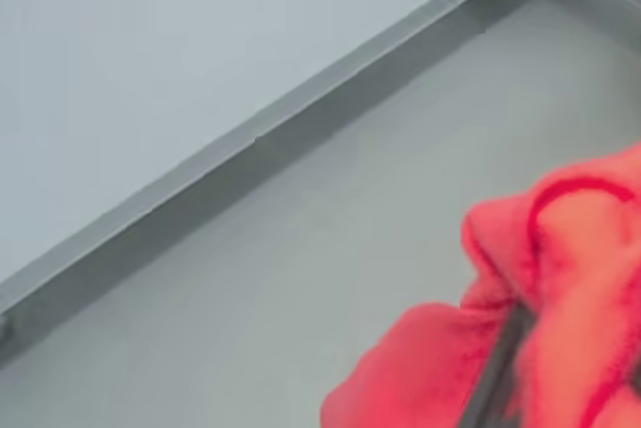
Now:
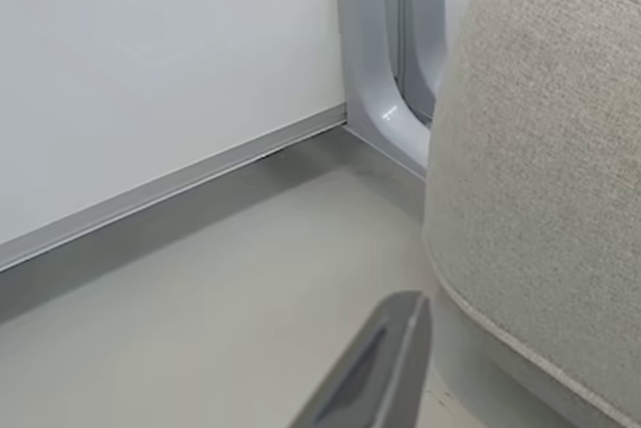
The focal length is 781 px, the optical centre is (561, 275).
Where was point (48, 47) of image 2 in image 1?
out of view
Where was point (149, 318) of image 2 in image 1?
[397, 158]
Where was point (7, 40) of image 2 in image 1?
out of view
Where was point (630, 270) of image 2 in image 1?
out of view
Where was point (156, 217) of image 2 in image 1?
[382, 64]
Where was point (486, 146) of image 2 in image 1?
out of view
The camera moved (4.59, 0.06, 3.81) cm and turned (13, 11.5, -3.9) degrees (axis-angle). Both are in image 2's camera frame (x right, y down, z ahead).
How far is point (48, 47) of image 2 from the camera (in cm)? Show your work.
Same point in image 1: out of view, so can't triangulate
Estimated depth: about 47.6 cm
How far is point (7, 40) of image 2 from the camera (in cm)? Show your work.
Same point in image 1: out of view, so can't triangulate
Estimated depth: about 45.5 cm
